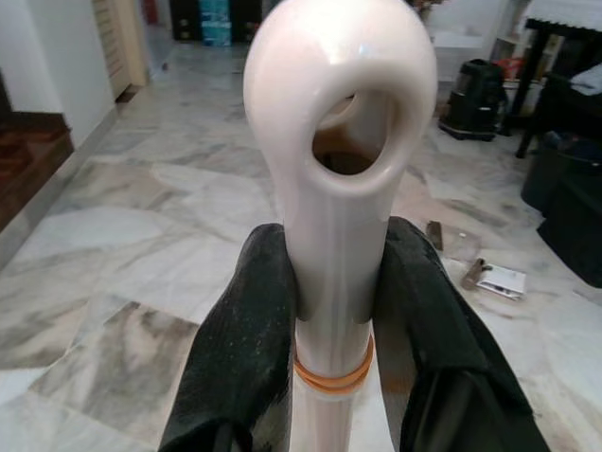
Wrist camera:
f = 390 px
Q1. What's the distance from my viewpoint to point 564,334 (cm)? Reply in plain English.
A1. Close to 105.2cm.

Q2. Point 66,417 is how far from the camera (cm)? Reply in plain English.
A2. It's about 81.5cm away.

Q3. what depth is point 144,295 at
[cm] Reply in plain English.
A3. I'd estimate 108.4cm.

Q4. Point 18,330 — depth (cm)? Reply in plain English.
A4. Maybe 96.9cm.

